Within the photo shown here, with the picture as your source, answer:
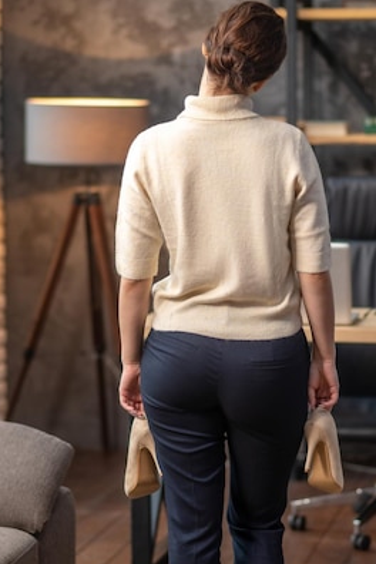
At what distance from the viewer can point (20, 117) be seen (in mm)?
6214

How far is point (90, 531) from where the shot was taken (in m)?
4.91

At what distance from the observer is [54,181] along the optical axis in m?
6.21

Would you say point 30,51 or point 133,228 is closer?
point 133,228

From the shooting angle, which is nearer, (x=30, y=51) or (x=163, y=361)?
(x=163, y=361)

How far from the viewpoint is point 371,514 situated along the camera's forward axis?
187 inches

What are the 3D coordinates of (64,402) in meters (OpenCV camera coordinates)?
(-0.53, 0.51, 6.31)

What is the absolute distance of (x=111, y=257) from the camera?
620 centimetres

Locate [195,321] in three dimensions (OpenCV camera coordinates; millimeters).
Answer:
(16, 80, 2998)

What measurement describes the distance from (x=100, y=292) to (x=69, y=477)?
0.84 metres

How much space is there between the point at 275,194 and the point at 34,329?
315 cm

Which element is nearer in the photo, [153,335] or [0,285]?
[153,335]

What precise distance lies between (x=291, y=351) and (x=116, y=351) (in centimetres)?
325

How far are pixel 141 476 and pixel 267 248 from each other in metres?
0.61

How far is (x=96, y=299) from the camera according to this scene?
6.05m

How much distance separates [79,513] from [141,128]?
1486mm

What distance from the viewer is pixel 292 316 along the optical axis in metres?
3.04

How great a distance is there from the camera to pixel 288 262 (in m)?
3.02

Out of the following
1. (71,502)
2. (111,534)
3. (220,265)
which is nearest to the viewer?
(220,265)

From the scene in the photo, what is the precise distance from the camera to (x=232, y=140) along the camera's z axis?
2.97m

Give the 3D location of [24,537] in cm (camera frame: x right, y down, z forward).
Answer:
(-37, 58, 336)

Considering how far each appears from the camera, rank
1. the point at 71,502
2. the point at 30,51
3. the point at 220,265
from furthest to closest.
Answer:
the point at 30,51
the point at 71,502
the point at 220,265

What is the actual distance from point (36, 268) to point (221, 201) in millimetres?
3394
